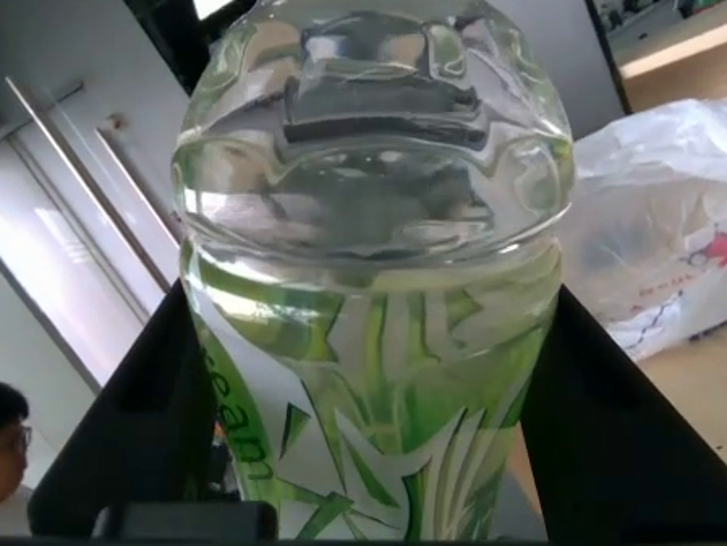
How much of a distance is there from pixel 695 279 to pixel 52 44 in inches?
161.75

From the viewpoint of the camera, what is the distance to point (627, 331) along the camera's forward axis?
18.39 inches

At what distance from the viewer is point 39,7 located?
3352 millimetres

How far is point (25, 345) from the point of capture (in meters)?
2.573

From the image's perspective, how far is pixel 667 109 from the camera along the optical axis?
1.791 feet

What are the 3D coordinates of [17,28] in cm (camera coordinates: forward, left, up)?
(337.1, 232.8, 164.8)

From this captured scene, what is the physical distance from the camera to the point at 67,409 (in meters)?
2.687

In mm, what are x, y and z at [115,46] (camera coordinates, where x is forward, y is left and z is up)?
(3384, 1642, 1506)

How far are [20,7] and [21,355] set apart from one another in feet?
7.791

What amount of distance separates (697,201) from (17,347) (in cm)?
292.9

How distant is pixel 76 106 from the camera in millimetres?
3408

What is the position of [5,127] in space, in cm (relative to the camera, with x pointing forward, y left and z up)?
(350.5, 250.1, 102.1)

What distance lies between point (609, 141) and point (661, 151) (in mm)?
51

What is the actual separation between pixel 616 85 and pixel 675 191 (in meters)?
0.236

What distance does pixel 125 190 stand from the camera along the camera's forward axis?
3469 millimetres

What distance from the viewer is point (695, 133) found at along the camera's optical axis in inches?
20.84

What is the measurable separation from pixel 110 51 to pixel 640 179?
12.033 feet

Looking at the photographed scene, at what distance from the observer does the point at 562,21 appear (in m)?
0.791
